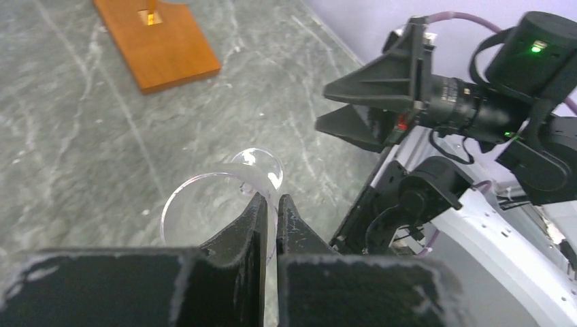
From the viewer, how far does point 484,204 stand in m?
0.384

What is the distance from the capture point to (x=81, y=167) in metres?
0.347

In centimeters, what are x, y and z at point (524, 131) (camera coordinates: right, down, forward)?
(23.0, -3.3, 28.2)

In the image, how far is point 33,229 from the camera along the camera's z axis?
310 mm

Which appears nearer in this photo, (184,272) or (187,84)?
(184,272)

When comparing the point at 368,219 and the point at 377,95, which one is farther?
the point at 368,219

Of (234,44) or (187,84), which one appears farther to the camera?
(234,44)

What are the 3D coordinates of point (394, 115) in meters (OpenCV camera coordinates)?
(0.111, -0.052, 0.304)

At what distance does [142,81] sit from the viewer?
0.388m

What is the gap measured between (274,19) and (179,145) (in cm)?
31.5

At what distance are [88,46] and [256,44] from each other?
0.253 metres

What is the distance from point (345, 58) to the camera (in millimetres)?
603

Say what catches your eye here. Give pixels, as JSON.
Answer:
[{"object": "clear wine glass", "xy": [204, 204]}]

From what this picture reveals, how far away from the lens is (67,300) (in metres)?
0.031

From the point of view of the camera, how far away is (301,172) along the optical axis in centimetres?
47.2

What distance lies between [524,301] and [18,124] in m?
0.637

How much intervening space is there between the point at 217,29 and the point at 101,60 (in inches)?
7.36

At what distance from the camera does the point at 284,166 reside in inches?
18.15
